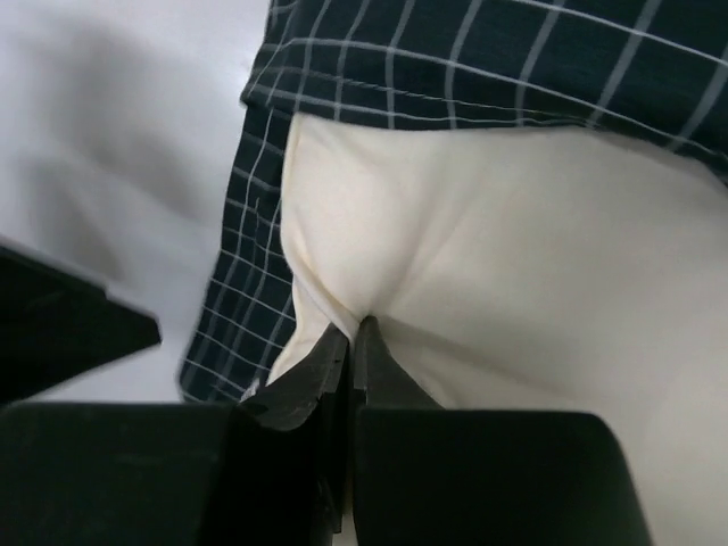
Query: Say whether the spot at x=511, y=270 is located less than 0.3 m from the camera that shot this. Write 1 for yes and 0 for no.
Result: 1
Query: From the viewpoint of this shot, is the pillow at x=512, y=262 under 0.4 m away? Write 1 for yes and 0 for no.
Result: 1
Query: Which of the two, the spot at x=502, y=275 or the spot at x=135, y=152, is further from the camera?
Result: The spot at x=135, y=152.
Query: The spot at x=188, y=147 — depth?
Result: 0.221 m.
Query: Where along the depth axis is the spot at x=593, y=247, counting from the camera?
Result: 0.143 m.
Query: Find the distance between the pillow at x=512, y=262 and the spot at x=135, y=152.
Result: 0.192 m.
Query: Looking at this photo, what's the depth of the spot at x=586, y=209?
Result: 0.142 m.
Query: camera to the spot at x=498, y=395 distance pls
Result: 0.156 m.
